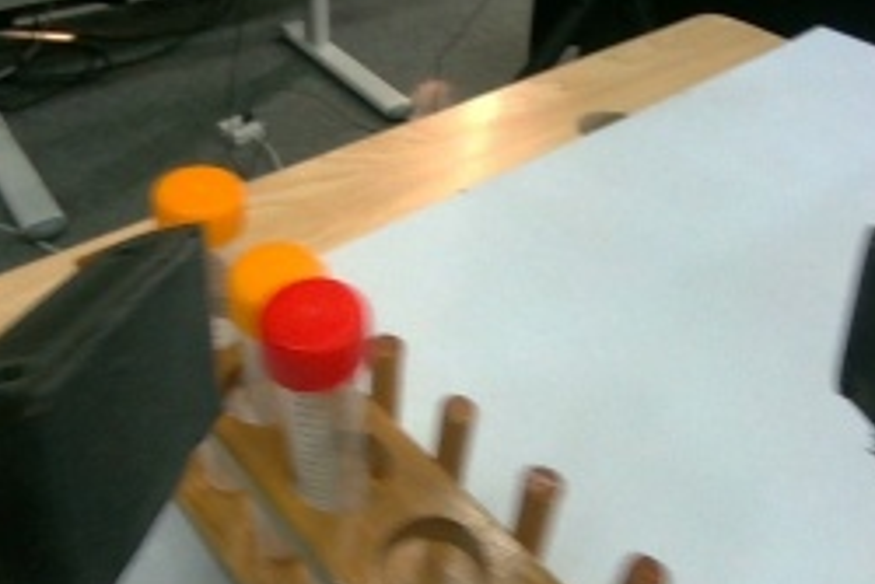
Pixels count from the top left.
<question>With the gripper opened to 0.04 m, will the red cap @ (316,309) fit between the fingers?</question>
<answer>yes</answer>
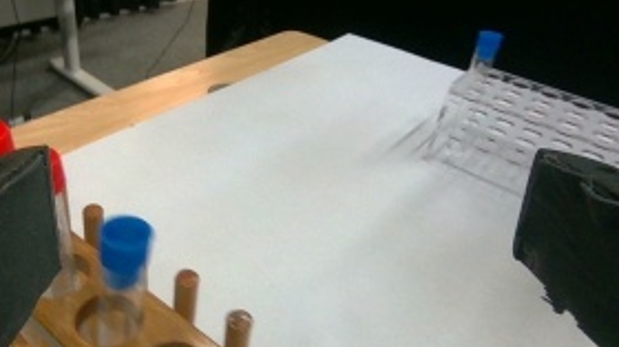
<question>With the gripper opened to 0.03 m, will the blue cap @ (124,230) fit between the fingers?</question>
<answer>yes</answer>
